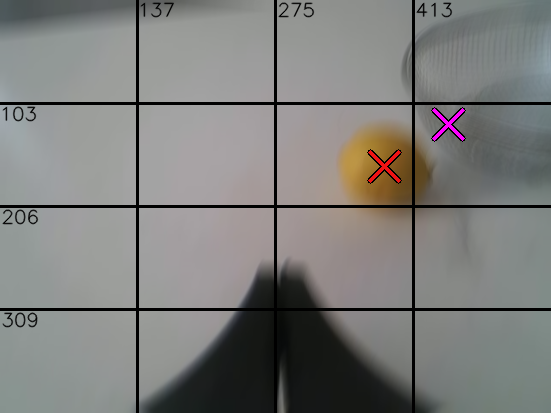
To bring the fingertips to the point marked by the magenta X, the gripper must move 0.123 m to the right, 0.007 m up and 0.200 m forward.
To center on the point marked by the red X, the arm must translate right.
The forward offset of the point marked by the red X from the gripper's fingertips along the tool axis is 0.165 m.
